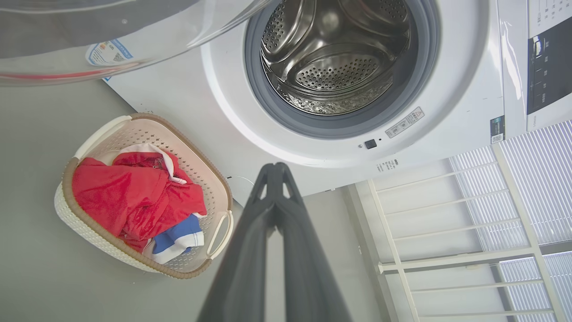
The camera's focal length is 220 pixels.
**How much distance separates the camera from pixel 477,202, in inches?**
57.8 in.

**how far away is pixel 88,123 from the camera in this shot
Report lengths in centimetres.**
45.8 cm.

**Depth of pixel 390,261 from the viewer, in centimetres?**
191.4 cm.

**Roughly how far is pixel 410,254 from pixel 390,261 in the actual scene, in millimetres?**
206 mm.

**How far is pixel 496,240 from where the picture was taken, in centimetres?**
138.7 cm.

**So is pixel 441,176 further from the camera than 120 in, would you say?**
Nope.

